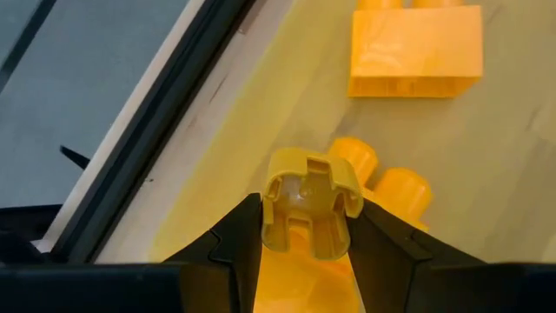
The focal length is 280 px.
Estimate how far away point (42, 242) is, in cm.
18.2
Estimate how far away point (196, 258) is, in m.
0.06
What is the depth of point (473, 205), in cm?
15.9
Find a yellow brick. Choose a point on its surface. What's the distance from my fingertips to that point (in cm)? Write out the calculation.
Where the fingertips would meet: pixel (305, 208), depth: about 11.0 cm
Yellow brick: pixel (312, 206), depth: about 9.8 cm
Ahead = object depth - fingertip depth = 9.8 - 11.0 = -1.2 cm
Right of the fingertips: about 0.1 cm
Down from the fingertips: about -0.3 cm
Straight-line distance = sqrt(ahead^2 + right^2 + down^2) = sqrt((-1.2)^2 + 0.1^2 + (-0.3)^2) = 1.2 cm
